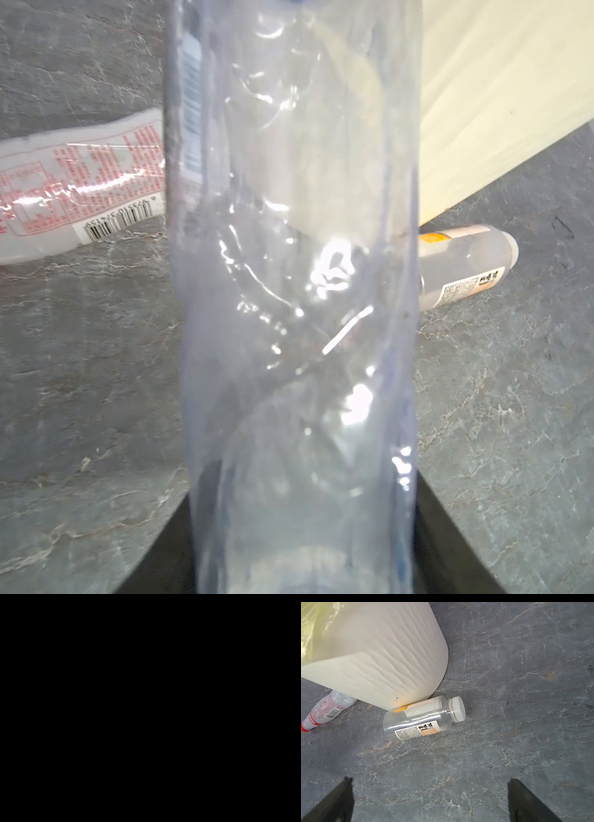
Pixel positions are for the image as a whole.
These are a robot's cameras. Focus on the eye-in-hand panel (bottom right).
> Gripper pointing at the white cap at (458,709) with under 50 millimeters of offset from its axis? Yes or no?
No.
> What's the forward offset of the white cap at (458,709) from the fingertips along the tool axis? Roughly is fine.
Only counting the approach direction, the white cap at (458,709) is forward of the fingertip plane by 181 millimeters.
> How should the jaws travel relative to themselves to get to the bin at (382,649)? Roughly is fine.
The three-part move needed to put the fingertips on the bin at (382,649) is 57 millimeters to the left, 25 millimeters up and 161 millimeters forward.
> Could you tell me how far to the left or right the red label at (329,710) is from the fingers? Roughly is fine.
Laterally, the red label at (329,710) lies away from the gripper tips by 240 millimeters to the left.
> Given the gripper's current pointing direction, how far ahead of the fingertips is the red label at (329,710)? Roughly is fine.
The along-axis distance from the fingertips to the red label at (329,710) works out to 306 millimeters.
